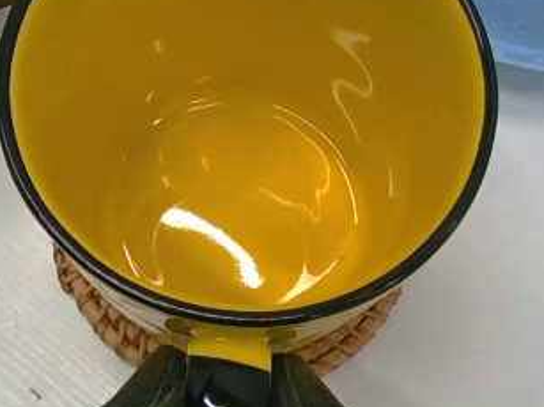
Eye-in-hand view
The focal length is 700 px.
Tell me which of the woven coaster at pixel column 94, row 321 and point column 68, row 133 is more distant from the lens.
The woven coaster at pixel column 94, row 321 is deeper.
